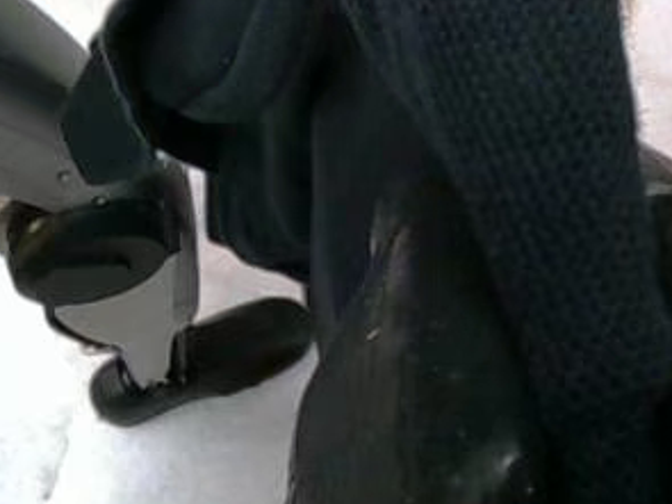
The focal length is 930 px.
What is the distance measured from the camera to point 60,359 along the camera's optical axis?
0.797 meters

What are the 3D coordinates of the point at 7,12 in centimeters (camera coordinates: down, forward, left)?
(-9.0, 36.0, 12.2)

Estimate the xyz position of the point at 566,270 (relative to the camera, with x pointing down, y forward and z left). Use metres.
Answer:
(0.001, 0.057, -0.015)

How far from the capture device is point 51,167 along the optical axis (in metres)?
0.414

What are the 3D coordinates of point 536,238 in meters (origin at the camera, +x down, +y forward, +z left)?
(-0.001, 0.058, -0.013)

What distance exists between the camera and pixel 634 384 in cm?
5.6

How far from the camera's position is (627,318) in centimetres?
5.7

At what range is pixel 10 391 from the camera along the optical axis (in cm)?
79.4

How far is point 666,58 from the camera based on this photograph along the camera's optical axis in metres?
0.845

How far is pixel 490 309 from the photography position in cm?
6.1

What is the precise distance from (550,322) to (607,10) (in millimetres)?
21

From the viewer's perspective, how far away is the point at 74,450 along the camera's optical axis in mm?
770

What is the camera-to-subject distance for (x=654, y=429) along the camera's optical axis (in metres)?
0.057
